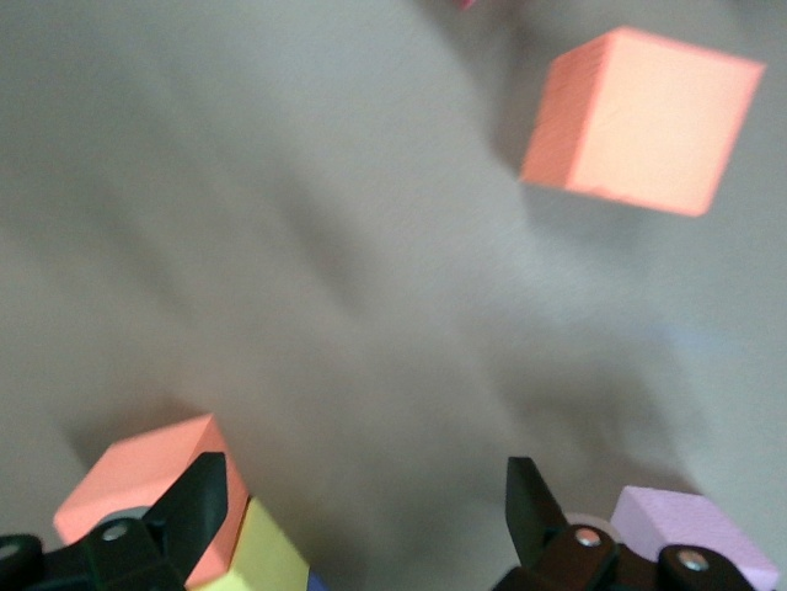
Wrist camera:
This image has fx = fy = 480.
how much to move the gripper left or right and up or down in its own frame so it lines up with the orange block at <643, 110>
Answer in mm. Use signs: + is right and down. 106, -134
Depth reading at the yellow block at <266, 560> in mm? 275
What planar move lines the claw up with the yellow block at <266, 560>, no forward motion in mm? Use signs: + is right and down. -66, 98
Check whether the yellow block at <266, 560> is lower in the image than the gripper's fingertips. yes
